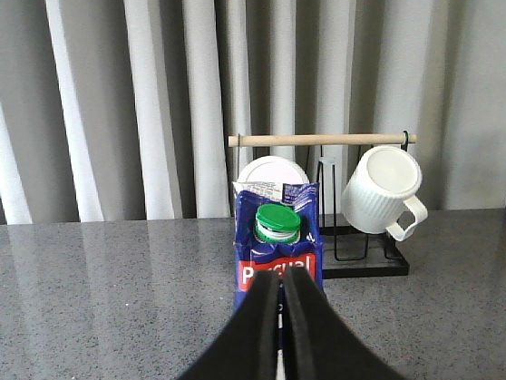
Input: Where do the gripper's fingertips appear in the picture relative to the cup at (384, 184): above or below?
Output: below
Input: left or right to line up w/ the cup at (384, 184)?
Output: right
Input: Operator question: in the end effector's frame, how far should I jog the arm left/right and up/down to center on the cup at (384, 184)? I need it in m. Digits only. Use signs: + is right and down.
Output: [0.116, 0.109]
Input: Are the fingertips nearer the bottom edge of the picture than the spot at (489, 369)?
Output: no
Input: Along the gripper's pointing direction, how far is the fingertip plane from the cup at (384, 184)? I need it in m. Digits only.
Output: 0.393
